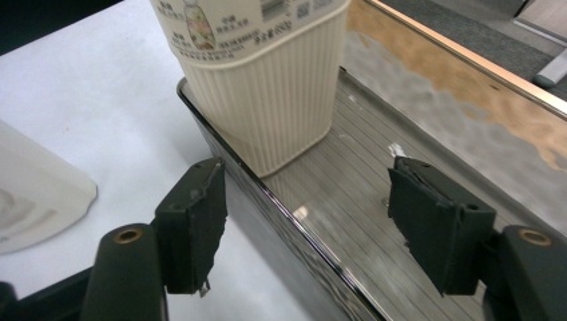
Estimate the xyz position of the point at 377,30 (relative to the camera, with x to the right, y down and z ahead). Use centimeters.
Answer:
(7.3, -10.1, 22.4)

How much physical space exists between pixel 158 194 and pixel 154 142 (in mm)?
52

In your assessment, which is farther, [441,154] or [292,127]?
[441,154]

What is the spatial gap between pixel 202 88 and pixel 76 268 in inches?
6.51

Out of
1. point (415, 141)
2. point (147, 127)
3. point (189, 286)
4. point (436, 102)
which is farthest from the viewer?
point (147, 127)

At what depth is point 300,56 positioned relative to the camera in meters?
0.15

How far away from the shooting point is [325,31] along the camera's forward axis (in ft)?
0.49

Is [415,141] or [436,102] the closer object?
[436,102]

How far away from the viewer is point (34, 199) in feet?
0.60

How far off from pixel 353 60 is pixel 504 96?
128 millimetres

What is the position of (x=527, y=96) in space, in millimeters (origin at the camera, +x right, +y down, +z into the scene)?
(140, -36, 165)

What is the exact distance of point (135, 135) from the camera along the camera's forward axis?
0.26m

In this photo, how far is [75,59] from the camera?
1.026 feet

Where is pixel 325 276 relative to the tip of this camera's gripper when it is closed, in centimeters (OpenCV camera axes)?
(1.3, 5.3, 3.6)

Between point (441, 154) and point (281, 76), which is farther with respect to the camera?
point (441, 154)

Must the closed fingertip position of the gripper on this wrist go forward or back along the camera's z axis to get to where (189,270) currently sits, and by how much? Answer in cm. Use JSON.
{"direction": "back", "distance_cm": 4.2}

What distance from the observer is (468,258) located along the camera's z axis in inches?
2.78

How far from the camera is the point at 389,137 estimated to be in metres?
0.24

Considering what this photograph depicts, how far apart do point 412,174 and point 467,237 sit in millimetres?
24

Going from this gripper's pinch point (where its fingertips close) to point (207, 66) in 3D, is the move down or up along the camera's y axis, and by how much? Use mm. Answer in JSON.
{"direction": "up", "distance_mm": 48}

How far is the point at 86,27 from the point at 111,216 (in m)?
0.25

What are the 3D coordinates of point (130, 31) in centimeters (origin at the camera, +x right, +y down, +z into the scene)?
(-17.5, -14.8, 33.2)

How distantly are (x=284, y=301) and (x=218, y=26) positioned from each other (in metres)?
0.16

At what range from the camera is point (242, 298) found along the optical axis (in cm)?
18.9

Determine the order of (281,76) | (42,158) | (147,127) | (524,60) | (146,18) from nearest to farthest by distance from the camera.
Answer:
1. (281,76)
2. (42,158)
3. (147,127)
4. (146,18)
5. (524,60)

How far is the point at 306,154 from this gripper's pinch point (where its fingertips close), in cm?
12.7

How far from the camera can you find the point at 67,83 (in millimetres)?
295
